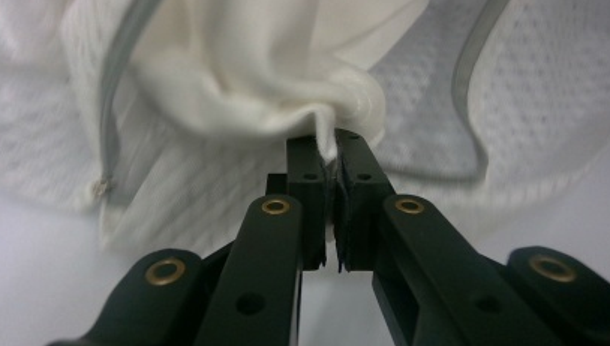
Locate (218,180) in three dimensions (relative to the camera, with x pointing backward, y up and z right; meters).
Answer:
(-0.123, -0.003, -0.033)

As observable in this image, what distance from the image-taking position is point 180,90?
11.8 centimetres

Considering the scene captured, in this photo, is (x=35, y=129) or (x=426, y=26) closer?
(x=35, y=129)

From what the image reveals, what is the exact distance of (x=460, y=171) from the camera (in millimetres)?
147

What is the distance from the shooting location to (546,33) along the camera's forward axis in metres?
0.175

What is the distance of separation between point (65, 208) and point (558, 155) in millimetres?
216

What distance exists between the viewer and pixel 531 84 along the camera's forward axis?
0.555 feet

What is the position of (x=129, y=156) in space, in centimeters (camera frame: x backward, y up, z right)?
(-12.1, 0.6, -6.6)

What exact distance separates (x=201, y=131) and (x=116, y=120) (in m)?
0.036

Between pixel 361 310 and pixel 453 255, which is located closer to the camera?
pixel 453 255

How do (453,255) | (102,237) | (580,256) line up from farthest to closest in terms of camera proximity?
(580,256) > (102,237) > (453,255)

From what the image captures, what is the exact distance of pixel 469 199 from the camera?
0.465 ft

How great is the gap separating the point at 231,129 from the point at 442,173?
0.094 meters

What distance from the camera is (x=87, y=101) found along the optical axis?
120 millimetres

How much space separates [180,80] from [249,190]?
0.159 ft

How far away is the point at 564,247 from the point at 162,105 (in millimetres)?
181

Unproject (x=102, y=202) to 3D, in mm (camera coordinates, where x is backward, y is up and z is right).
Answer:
(-115, -11, -73)

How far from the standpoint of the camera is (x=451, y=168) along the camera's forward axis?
0.147 m

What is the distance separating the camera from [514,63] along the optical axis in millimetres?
170

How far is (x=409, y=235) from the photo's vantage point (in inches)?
2.65

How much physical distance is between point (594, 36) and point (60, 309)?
279mm

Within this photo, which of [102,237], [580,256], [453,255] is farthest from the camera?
[580,256]

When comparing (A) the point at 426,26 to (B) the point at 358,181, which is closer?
(B) the point at 358,181
